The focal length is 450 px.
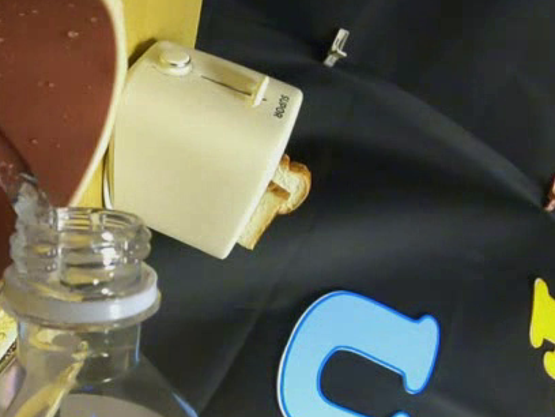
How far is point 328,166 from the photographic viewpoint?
909 millimetres

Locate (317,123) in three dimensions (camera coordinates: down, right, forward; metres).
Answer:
(-0.208, 0.098, 0.965)

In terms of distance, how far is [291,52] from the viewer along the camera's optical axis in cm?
102.3

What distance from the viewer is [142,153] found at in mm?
394

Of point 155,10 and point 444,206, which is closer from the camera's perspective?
point 155,10

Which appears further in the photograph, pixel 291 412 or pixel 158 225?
pixel 291 412

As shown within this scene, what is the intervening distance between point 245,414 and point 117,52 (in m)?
0.638

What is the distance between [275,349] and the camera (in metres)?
0.671

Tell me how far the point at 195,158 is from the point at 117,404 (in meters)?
0.316

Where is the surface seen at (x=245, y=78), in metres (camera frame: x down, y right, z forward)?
(-0.135, -0.021, 0.397)

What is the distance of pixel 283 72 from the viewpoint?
3.281ft

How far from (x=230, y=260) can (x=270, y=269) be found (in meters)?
0.069

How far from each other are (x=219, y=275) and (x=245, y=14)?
0.698 metres

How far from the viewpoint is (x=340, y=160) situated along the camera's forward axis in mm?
932

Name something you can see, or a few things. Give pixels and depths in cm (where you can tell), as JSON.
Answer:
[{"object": "small cream toaster", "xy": [200, 145], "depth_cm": 37.1}, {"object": "thin stream", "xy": [3, 165]}]

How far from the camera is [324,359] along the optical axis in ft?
2.279

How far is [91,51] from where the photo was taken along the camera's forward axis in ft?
0.302
